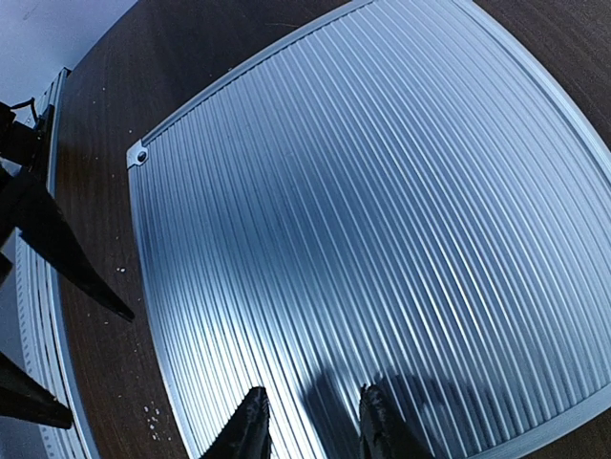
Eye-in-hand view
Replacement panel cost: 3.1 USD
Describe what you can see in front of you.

A large, shiny, silvery-blue panel with fine parallel ridges and a plain rim lies on a dark brown surface. Black gripper fingers reach in from the left and bottom edges, and another pale ridged edge runs down the far left.

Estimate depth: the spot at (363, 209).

10.8 centimetres.

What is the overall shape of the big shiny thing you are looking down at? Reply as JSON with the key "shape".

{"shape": "roughly rectangular"}

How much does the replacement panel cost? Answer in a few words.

3.1 USD

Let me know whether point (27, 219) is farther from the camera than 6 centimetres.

Yes.

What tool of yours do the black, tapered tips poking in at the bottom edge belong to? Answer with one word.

Gripper

